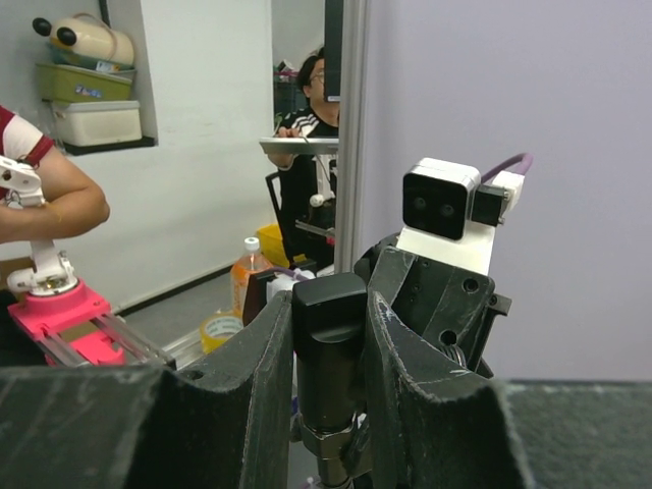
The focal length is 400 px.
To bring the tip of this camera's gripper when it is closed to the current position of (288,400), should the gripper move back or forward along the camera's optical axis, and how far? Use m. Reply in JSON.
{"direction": "back", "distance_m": 0.043}

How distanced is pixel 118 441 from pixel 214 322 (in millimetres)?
863

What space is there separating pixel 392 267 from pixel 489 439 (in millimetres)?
202

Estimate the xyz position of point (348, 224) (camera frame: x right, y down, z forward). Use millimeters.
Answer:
(27, -47, 721)

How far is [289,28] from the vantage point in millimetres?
2945

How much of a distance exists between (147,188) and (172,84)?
60.8 centimetres

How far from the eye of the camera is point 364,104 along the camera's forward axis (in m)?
0.645

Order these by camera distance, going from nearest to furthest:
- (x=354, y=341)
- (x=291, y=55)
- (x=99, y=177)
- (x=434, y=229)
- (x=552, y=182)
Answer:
(x=354, y=341) < (x=434, y=229) < (x=552, y=182) < (x=99, y=177) < (x=291, y=55)

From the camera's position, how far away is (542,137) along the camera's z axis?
514 mm

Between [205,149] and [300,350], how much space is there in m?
2.588

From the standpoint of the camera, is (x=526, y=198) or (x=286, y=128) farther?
(x=286, y=128)

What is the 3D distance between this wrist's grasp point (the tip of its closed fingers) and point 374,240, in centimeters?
58.4

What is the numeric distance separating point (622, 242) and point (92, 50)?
7.519 feet

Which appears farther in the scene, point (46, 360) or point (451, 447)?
point (46, 360)

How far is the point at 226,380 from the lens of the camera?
69mm

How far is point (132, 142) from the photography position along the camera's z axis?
220.0 cm

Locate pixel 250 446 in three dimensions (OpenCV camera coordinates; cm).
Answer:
(-1.3, 3.0, 6.0)

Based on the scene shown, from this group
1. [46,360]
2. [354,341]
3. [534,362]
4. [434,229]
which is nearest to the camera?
[354,341]

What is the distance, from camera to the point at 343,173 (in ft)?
2.274

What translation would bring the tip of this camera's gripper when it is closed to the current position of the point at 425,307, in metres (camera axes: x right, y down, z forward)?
(0.055, 0.015, 0.084)

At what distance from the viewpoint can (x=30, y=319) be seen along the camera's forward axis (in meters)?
0.816

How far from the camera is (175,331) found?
2236 millimetres

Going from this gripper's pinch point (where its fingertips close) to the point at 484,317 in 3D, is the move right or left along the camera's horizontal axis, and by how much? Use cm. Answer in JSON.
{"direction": "right", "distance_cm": 8.4}

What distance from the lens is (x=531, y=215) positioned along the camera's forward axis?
55.1cm

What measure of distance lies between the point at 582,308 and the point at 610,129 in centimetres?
23.5

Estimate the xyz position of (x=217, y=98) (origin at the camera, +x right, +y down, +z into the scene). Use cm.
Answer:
(-72.3, -94.6, 247.4)

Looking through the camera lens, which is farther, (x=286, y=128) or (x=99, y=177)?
(x=99, y=177)
